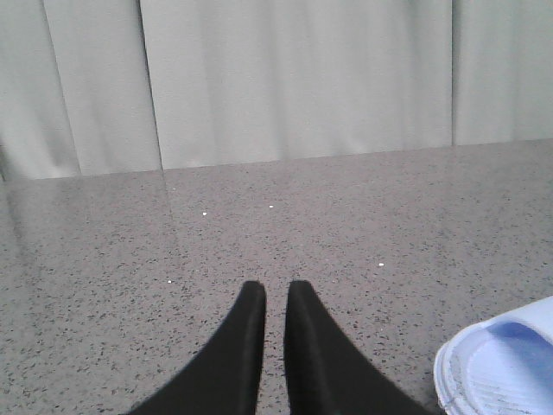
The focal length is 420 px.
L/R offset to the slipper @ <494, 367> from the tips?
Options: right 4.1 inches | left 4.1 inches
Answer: right 4.1 inches
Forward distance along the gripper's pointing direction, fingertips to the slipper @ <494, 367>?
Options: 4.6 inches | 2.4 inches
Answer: 2.4 inches
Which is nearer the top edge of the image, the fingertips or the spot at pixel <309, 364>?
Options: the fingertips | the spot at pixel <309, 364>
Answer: the fingertips
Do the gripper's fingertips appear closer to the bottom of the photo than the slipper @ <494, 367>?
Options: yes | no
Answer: no
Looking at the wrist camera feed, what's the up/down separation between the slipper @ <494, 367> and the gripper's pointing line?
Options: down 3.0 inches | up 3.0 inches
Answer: down 3.0 inches
